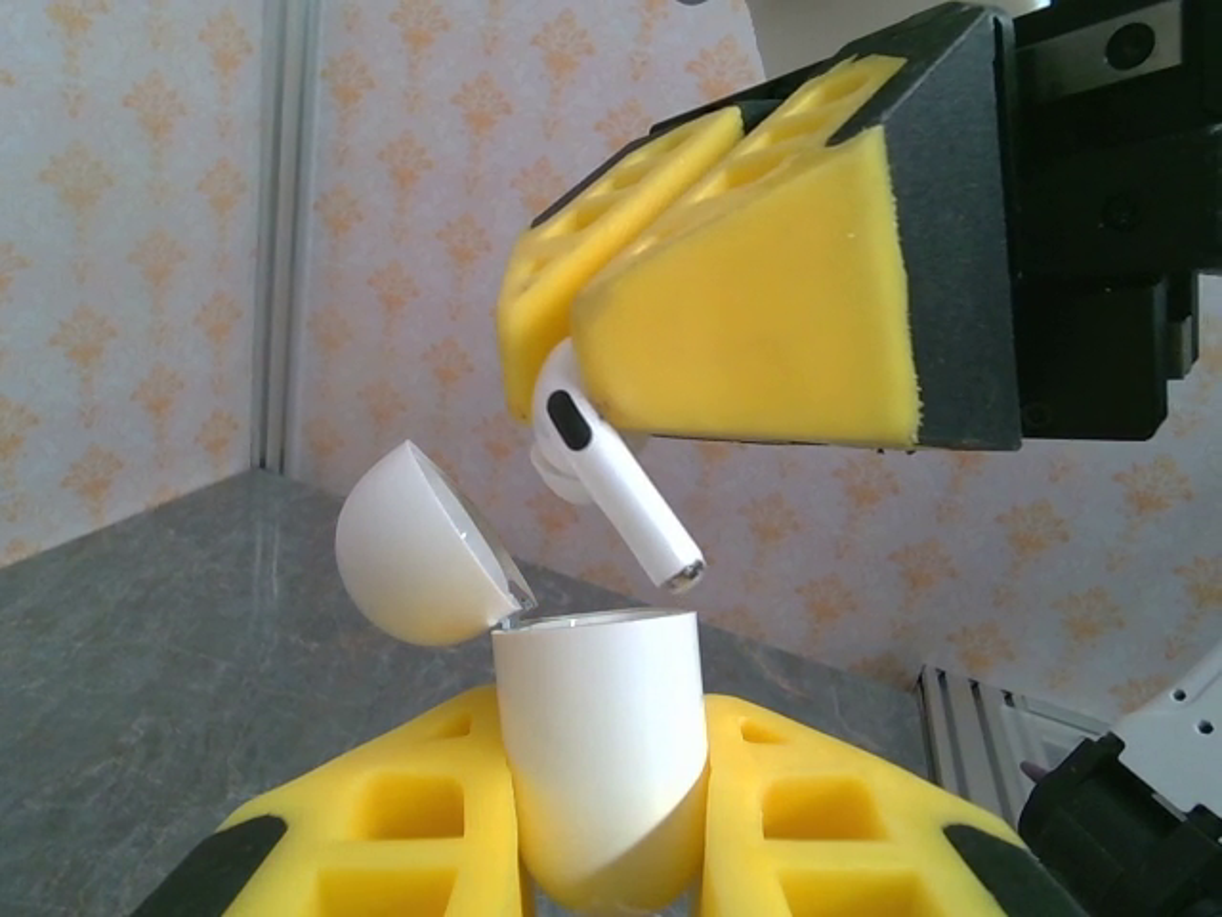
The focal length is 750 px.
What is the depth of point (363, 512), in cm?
7.5
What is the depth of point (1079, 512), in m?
0.626
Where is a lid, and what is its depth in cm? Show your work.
Location: (430, 574)
Opposite edges: (362, 478), (473, 637)
Span in the image = √((473 − 362)² + (637 − 478)²) = 194 px
Actual span ≈ 1.9 cm
Distance = focal length × actual span ÷ span in the image = 750 × 1.9 ÷ 194 = 7.3 cm
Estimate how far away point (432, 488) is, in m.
0.073
